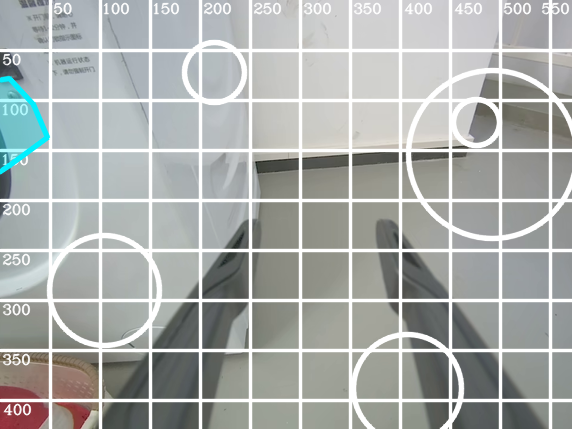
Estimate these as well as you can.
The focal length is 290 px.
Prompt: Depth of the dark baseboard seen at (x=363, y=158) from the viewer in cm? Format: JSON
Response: {"result_cm": 93.3}

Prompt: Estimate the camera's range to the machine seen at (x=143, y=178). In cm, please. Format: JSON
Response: {"result_cm": 27.0}

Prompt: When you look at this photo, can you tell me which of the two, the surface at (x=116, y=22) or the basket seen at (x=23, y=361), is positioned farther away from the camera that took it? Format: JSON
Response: {"result": "basket seen at (x=23, y=361)"}

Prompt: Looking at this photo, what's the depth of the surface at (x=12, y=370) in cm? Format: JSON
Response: {"result_cm": 42.9}

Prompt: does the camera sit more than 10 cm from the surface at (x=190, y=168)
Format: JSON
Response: {"result": true}

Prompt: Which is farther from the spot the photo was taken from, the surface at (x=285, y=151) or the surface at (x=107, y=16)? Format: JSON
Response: {"result": "surface at (x=285, y=151)"}

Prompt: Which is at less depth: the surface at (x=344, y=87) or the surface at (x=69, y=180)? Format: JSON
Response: {"result": "surface at (x=69, y=180)"}

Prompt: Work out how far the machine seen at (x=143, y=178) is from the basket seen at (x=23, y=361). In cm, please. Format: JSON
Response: {"result_cm": 35.1}

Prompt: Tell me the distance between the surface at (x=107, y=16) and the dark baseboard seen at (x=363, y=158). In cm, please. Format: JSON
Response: {"result_cm": 82.5}

